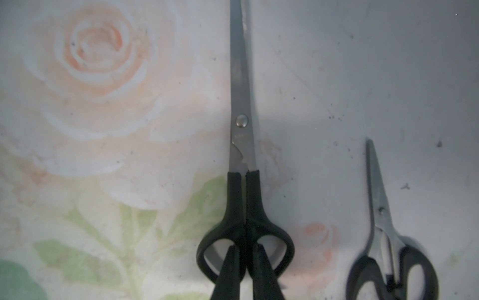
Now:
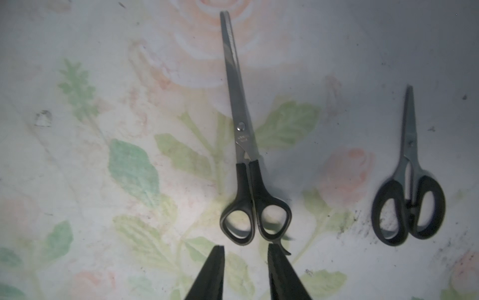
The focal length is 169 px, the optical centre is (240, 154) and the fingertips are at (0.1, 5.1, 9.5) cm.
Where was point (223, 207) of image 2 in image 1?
out of view
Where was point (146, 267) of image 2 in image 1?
out of view
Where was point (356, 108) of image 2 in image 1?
[305, 175]
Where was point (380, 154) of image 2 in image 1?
[346, 225]
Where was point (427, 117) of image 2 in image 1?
[396, 173]
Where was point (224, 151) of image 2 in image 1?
[136, 251]
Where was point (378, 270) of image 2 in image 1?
out of view
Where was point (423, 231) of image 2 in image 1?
out of view
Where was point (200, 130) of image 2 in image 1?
[99, 229]
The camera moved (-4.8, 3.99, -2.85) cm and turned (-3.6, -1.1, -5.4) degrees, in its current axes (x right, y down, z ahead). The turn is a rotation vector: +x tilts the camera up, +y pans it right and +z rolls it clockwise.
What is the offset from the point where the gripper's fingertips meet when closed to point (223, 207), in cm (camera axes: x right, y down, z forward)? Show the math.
Match in image 1: out of view, so can't triangulate
Depth ≈ 13.3 cm
Right of the camera ≈ -1.4 cm
Down from the camera ≈ 3.9 cm
From the fingertips = (right, down, depth) − fingertips = (-1.4, 3.9, 13.3) − (0.1, 5.1, 9.5) = (-1.5, -1.2, 3.8) cm
Between the fingers? no
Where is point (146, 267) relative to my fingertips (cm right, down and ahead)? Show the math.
Match in image 1: out of view, so can't triangulate
Depth ≈ 13.8 cm
Right of the camera ≈ -7.8 cm
Down from the camera ≈ 8.6 cm
From the fingertips = (right, down, depth) − fingertips = (-7.8, 8.6, 13.8) − (0.1, 5.1, 9.5) = (-7.9, 3.5, 4.3) cm
Between the fingers? no
